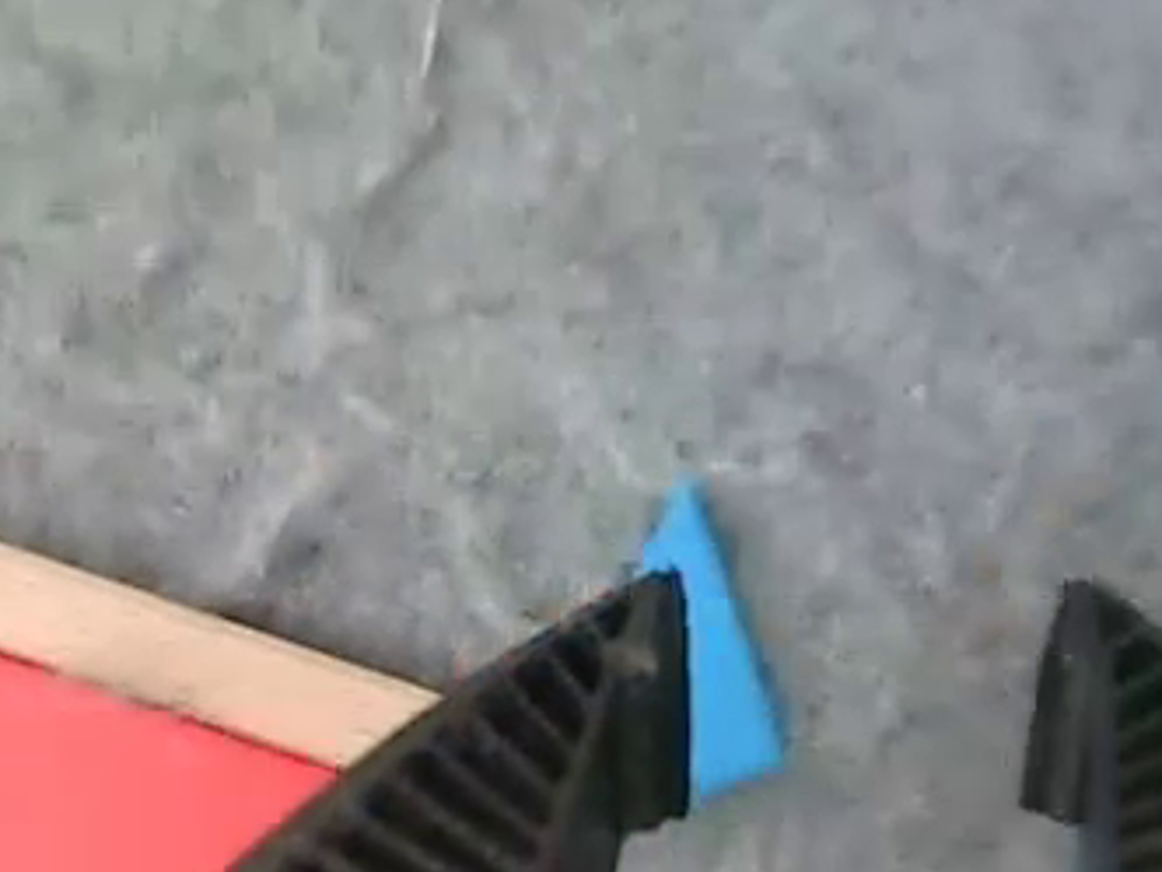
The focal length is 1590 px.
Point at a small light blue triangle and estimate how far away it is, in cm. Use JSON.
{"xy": [733, 709], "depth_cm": 19.1}
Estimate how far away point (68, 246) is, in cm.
19.1
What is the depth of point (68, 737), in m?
0.172
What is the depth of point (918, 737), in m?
0.201
